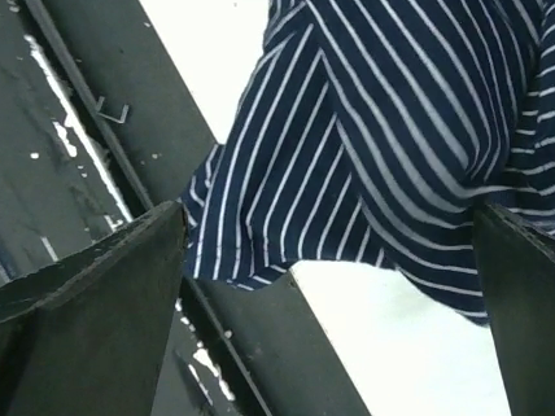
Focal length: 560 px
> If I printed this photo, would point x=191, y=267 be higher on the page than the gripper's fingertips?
No.
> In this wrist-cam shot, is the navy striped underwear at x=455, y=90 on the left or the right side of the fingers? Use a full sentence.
For alignment with the navy striped underwear at x=455, y=90, the direction of travel is right.
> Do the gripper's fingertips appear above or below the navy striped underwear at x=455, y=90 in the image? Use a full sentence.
In the image, the gripper's fingertips are below the navy striped underwear at x=455, y=90.
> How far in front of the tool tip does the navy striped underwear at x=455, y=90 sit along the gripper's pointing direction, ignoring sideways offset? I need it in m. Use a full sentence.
Looking down the gripper's axis, the fingertips are behind the navy striped underwear at x=455, y=90 by 0.028 m.
